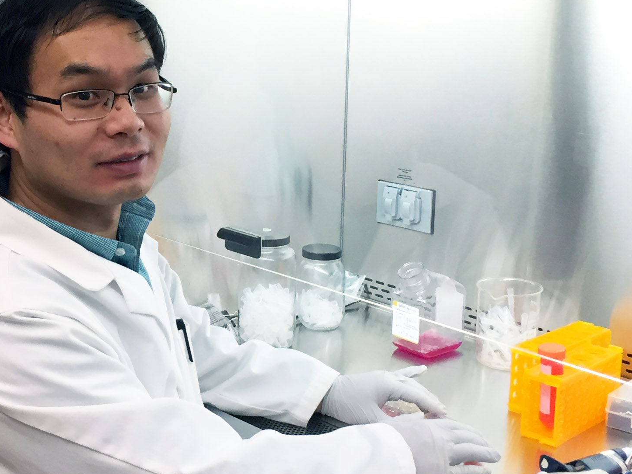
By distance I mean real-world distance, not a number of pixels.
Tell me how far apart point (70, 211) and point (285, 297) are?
0.62 metres

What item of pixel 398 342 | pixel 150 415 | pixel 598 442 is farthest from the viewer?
pixel 398 342

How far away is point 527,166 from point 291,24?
0.52m

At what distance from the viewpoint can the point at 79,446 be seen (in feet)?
3.40

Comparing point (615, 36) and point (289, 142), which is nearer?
point (615, 36)

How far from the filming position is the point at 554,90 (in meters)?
1.69

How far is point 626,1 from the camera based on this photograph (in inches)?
63.0

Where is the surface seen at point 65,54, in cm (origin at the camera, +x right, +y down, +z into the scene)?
(-28, -21, 117)

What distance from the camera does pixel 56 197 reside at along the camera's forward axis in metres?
1.26

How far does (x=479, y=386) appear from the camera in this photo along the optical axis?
5.40 feet

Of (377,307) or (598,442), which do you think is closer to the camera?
(598,442)

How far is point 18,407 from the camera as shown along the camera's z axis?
3.38 ft

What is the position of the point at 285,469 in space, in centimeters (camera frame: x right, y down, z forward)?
(-3, 25, 113)

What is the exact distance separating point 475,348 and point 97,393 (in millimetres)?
828

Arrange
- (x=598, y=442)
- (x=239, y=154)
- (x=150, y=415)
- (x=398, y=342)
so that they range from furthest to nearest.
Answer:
1. (x=239, y=154)
2. (x=398, y=342)
3. (x=598, y=442)
4. (x=150, y=415)

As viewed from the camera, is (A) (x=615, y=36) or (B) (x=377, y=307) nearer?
(A) (x=615, y=36)

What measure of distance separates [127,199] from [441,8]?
2.50 feet

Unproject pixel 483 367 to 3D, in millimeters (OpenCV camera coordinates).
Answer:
(256, 203, 1702)

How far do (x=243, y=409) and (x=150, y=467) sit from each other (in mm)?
455

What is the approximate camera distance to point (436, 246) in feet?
6.12

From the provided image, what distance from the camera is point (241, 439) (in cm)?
115

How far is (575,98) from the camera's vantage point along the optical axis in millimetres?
1674

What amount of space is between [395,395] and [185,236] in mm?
830
